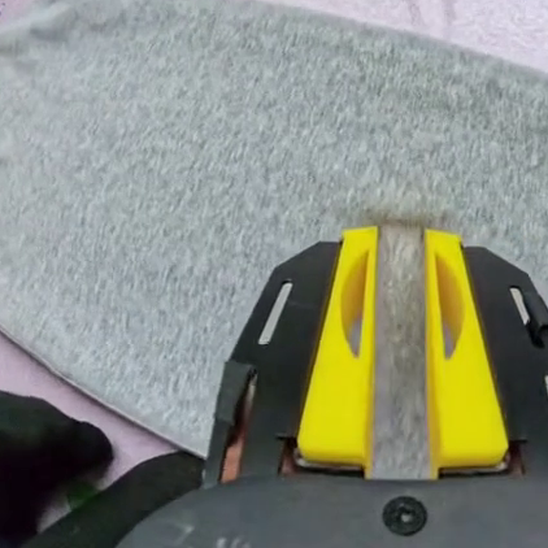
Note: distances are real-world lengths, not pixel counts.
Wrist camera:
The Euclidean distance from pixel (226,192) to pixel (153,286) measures 3.0 inches.
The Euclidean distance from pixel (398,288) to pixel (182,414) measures 6.0 inches.
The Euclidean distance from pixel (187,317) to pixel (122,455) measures 4.7 inches.
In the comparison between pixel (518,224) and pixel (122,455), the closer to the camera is pixel (518,224).
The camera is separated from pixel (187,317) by 9.0 inches.
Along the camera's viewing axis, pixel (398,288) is 7.2 inches out.
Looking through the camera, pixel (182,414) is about 8.9 inches away.
